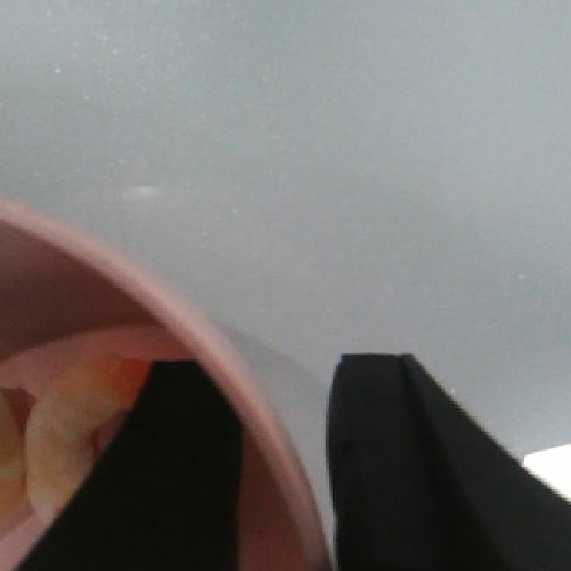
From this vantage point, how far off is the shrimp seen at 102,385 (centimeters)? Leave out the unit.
14.9
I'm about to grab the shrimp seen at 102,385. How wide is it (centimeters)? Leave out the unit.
1.4
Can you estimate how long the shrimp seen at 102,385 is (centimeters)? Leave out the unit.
3.6
